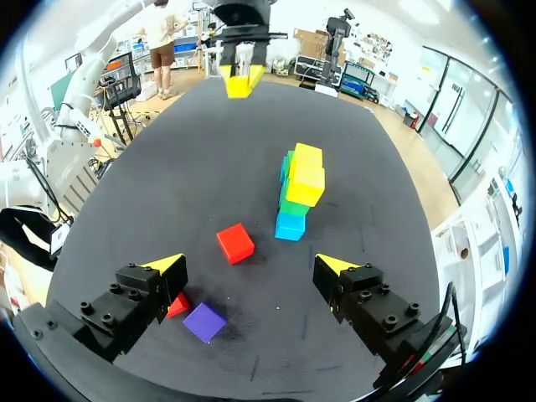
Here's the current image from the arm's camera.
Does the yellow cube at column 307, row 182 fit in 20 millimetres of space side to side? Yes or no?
no
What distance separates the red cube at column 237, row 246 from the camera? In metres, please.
0.174 metres
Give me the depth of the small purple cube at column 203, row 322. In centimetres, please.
12.3 centimetres
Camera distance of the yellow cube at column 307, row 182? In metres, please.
0.155 metres
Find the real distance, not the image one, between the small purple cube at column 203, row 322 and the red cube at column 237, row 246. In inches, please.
3.3 inches
